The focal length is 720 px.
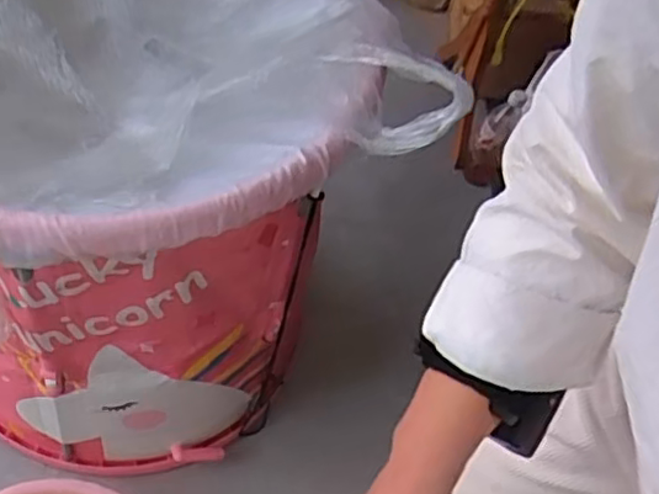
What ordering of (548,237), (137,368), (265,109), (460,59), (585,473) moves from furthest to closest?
(460,59) → (137,368) → (265,109) → (585,473) → (548,237)

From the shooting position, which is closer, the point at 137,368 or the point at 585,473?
the point at 585,473

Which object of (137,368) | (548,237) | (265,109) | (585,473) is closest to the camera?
(548,237)

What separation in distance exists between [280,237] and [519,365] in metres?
0.45

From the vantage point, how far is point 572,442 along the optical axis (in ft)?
2.02

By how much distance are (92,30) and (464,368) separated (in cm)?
72.1

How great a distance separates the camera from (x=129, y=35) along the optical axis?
37.87 inches

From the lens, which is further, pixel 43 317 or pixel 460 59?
pixel 460 59

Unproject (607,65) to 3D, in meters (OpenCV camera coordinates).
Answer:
(0.108, -0.072, 0.346)

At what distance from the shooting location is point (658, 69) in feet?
1.07

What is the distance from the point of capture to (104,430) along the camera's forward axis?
99.4cm

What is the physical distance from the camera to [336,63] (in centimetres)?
76.1

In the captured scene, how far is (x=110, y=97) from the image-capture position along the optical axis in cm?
89.8

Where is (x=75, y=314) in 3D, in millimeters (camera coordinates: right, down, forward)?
(-293, 77, 796)

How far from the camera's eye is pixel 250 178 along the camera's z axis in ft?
2.43

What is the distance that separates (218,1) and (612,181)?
71.0 cm

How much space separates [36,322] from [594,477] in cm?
58.3

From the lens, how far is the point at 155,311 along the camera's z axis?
827 mm

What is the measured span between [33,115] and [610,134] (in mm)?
662

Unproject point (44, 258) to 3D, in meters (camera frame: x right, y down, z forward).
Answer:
(-0.278, 0.009, 0.671)

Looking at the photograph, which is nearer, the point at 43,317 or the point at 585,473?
the point at 585,473

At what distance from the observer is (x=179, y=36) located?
95.5 centimetres

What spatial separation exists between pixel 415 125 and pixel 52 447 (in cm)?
74.5
